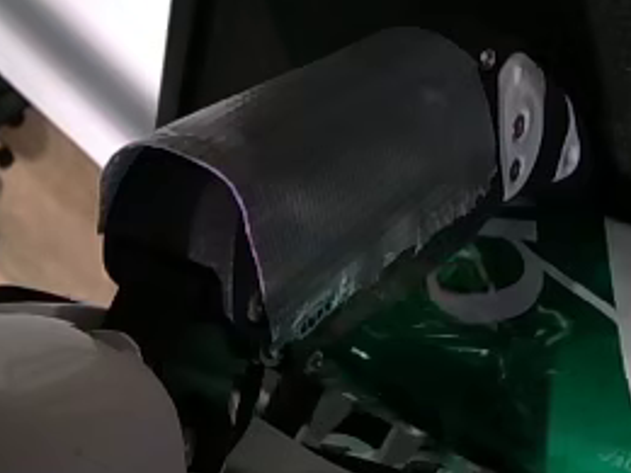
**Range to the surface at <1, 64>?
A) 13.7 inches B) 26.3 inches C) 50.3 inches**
A

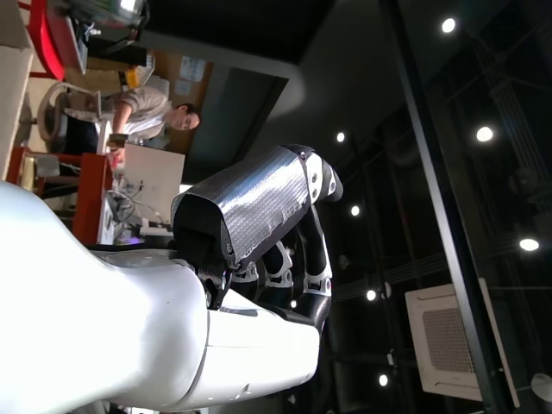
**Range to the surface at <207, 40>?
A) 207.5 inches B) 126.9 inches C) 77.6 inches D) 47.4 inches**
B

